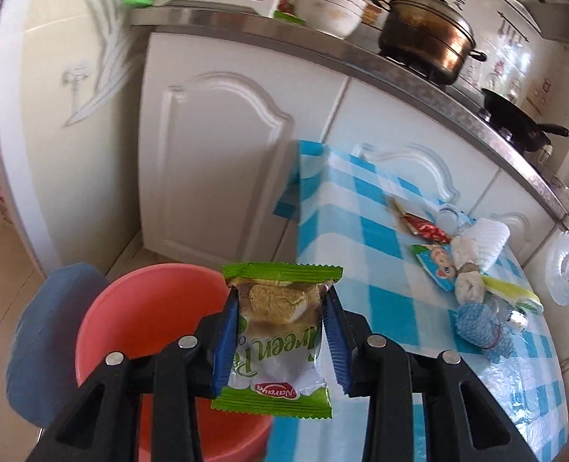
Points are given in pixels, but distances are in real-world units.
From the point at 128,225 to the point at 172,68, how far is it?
546 mm

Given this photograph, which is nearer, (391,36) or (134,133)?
(391,36)

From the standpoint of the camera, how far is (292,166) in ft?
1.653

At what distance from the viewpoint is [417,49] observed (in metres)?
0.430

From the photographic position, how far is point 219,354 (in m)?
0.071

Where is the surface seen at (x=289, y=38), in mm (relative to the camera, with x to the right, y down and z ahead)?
(9, -318, 332)

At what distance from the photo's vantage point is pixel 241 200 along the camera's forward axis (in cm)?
57.4

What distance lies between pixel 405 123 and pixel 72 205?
2.395 ft

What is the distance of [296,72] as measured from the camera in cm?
38.5

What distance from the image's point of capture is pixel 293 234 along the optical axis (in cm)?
61.8

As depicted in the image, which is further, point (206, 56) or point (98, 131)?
point (98, 131)

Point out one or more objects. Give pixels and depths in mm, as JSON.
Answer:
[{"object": "snack wrapper", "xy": [276, 342], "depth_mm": 95}]

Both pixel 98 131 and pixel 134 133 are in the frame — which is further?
pixel 134 133

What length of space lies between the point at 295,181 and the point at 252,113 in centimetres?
16.1

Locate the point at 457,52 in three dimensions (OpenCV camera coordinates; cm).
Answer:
(43.6, -44.5, 40.2)

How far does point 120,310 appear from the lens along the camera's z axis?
233 mm

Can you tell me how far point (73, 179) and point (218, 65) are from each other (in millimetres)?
393

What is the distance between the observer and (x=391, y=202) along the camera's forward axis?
0.376 m
